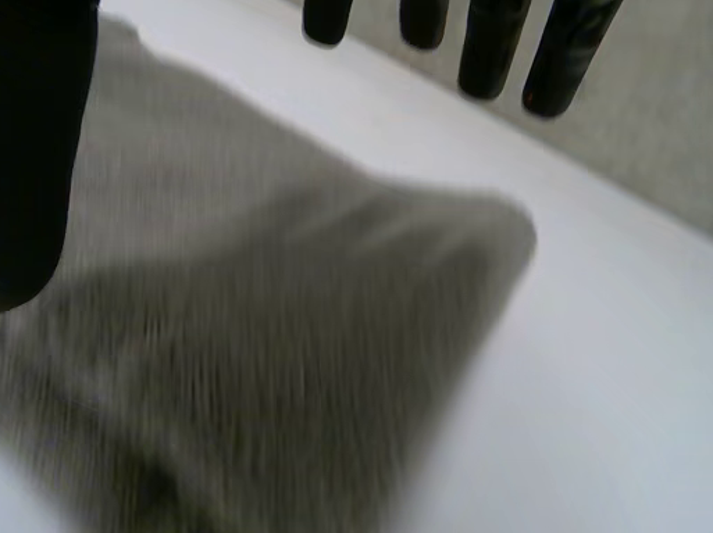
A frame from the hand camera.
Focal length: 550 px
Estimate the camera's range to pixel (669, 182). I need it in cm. 59.7 centimeters
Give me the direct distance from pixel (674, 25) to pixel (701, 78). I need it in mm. 58 millimeters
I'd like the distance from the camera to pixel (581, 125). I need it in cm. 61.9 centimeters
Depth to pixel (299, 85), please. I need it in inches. 22.1 inches
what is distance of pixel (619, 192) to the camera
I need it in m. 0.606 meters
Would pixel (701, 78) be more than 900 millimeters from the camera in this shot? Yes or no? No
